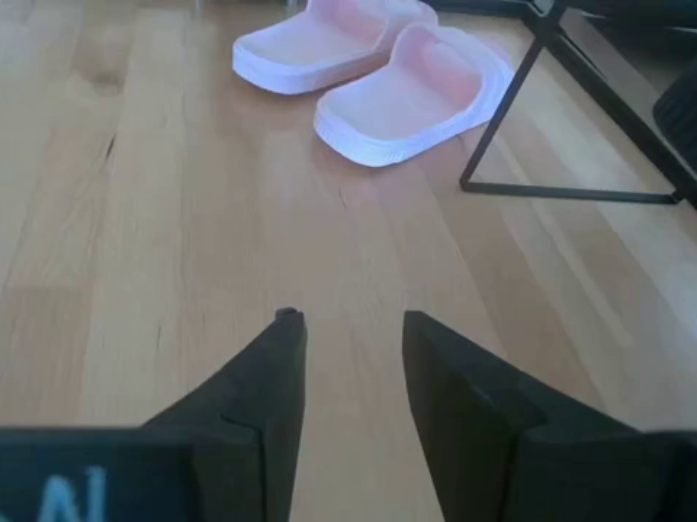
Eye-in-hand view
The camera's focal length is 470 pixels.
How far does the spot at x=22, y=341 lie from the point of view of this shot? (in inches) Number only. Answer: 8.9
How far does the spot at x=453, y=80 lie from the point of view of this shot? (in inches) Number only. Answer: 16.6
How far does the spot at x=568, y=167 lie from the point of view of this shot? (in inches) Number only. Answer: 16.9
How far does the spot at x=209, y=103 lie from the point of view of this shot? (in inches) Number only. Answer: 15.1
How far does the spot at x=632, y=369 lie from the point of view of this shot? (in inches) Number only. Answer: 11.8
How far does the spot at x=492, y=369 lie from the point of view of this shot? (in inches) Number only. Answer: 3.1
